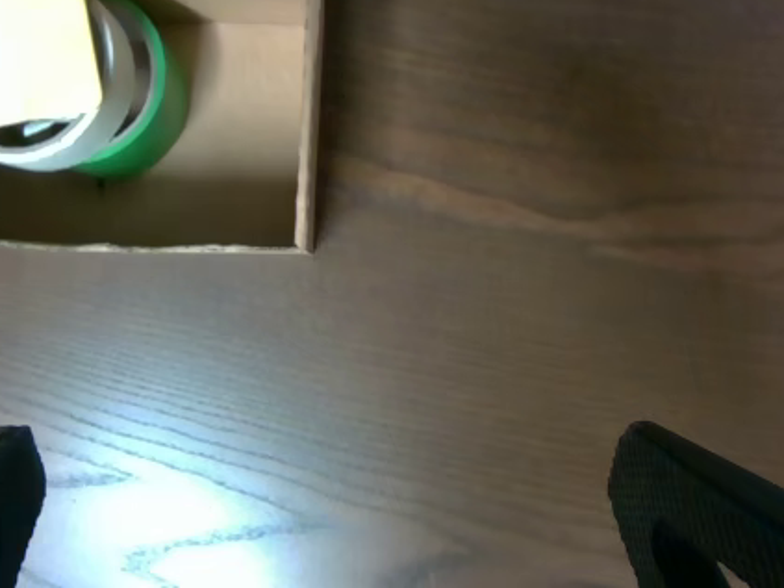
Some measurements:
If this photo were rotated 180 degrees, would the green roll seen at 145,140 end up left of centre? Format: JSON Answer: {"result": "no"}
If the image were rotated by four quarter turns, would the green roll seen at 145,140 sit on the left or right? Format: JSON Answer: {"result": "left"}
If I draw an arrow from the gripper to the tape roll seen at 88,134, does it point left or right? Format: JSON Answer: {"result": "left"}
